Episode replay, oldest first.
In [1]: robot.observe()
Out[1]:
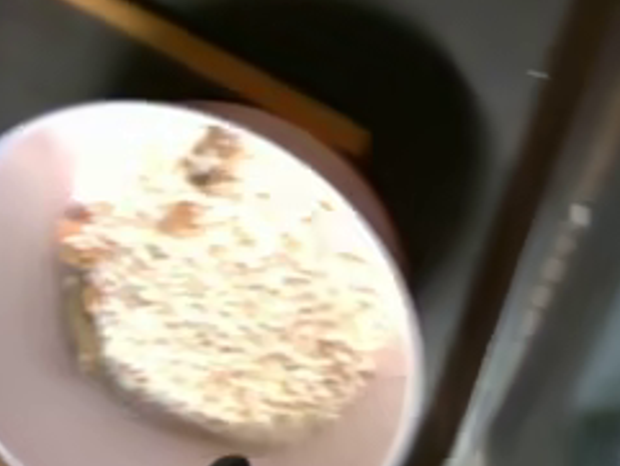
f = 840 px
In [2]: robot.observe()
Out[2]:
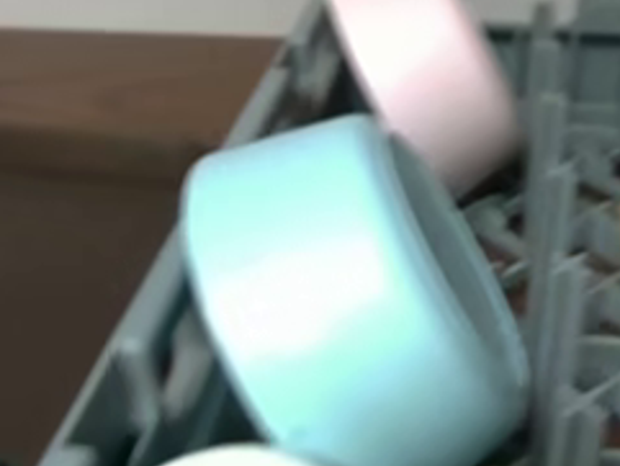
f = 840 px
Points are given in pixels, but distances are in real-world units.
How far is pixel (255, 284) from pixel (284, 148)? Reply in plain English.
Measured point to point, pixel (255, 284) and pixel (284, 148) are 4.5cm apart.
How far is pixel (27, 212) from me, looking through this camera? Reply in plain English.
Pixel (27, 212) is at a depth of 43.9cm.
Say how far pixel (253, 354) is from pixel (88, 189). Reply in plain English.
The actual distance between pixel (253, 354) and pixel (88, 189) is close to 28.8cm.
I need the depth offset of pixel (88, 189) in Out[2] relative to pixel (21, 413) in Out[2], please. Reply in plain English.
From the camera, pixel (88, 189) in Out[2] is more distant than pixel (21, 413) in Out[2] by 12.8cm.
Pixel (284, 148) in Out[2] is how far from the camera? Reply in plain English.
By my estimate, pixel (284, 148) in Out[2] is 22.2cm from the camera.
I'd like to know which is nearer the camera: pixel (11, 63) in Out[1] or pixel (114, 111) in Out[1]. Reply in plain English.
In the comparison between pixel (11, 63) in Out[1] and pixel (114, 111) in Out[1], the closer to the camera is pixel (114, 111) in Out[1].
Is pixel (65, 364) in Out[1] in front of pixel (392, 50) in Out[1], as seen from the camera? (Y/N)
N.
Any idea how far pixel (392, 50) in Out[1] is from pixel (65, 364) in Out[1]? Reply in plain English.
From pixel (392, 50) in Out[1] to pixel (65, 364) in Out[1] it is 12.8cm.
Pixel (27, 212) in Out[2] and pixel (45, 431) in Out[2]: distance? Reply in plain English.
Pixel (45, 431) in Out[2] lies at a distance from pixel (27, 212) in Out[2] of about 15.3cm.
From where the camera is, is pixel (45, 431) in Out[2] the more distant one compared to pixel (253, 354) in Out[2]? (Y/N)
Y.
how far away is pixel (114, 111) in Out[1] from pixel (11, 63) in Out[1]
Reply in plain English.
As the crow flies, pixel (11, 63) in Out[1] to pixel (114, 111) in Out[1] is 7.2cm.
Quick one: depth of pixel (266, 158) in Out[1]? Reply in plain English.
Measured from the camera, pixel (266, 158) in Out[1] is 22.2cm away.
